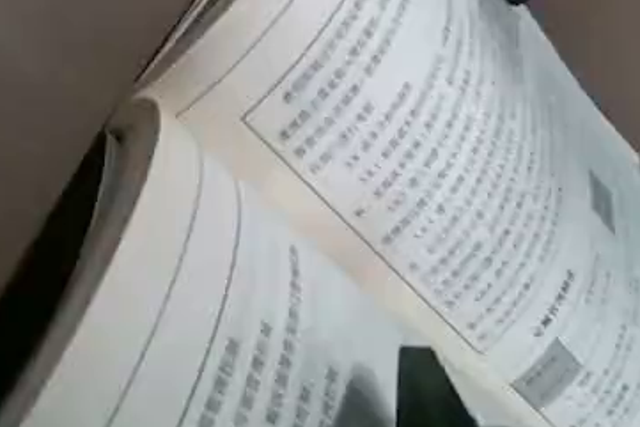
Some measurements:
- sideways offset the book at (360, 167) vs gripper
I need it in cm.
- Just about 4.2 centimeters right.
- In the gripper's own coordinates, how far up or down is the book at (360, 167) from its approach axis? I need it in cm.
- The gripper should go 3.7 centimeters up.
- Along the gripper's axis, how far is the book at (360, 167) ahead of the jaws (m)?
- Estimated 0.038 meters.
